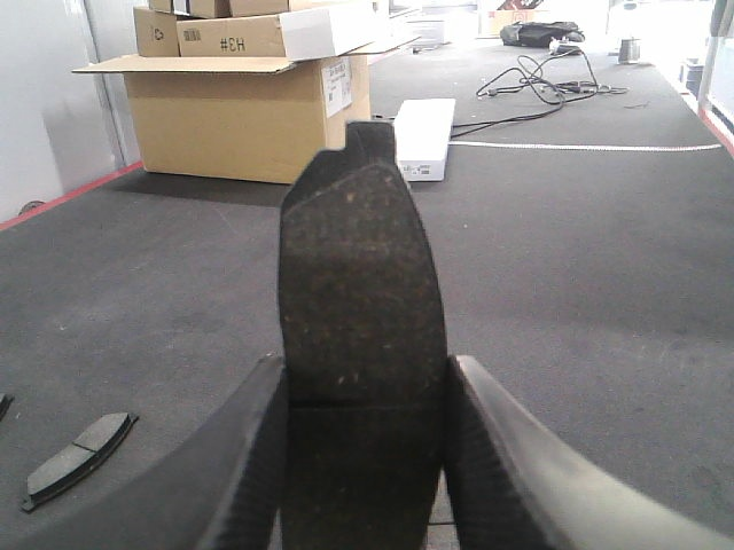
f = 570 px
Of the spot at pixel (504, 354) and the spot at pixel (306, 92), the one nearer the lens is the spot at pixel (504, 354).
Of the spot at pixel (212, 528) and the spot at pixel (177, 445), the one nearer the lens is the spot at pixel (212, 528).
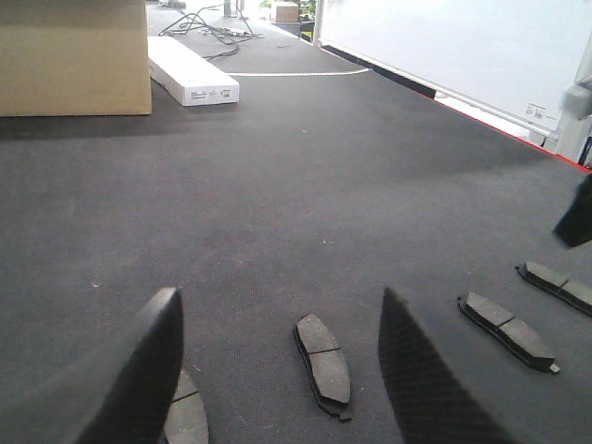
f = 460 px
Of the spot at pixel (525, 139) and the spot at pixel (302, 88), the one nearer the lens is the spot at pixel (525, 139).
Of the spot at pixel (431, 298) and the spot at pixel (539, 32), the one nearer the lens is the spot at pixel (431, 298).
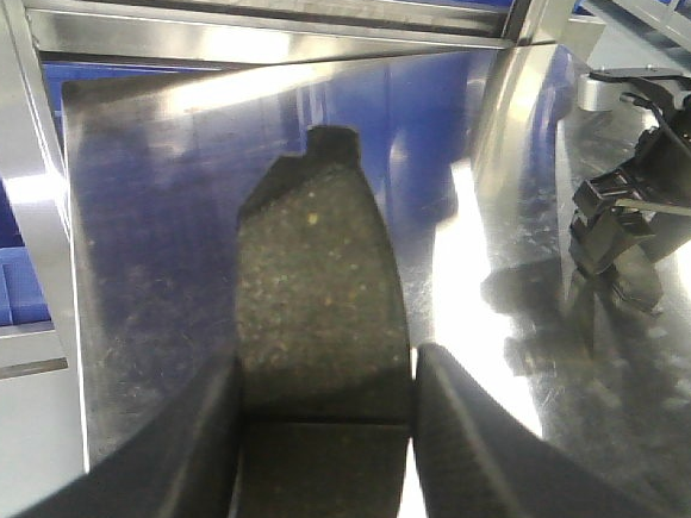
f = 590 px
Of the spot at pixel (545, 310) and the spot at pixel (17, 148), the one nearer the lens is the spot at pixel (545, 310).
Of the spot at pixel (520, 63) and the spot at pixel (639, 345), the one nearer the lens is the spot at pixel (639, 345).
